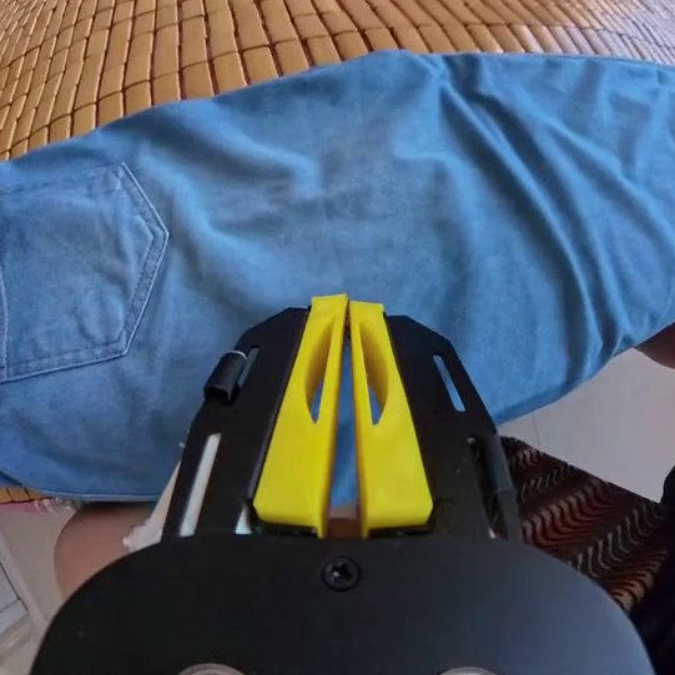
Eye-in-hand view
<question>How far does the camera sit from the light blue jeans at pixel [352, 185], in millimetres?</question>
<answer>233 millimetres.</answer>
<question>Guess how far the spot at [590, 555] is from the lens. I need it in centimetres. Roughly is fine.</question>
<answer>31 centimetres.</answer>
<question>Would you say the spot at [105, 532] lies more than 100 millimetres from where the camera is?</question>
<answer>Yes.</answer>
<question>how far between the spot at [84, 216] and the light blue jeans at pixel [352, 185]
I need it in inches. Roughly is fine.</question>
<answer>8 inches.</answer>
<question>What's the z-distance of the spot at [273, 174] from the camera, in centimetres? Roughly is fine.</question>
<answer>23 centimetres.</answer>
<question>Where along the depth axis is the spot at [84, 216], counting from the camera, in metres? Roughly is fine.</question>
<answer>0.22 metres.</answer>
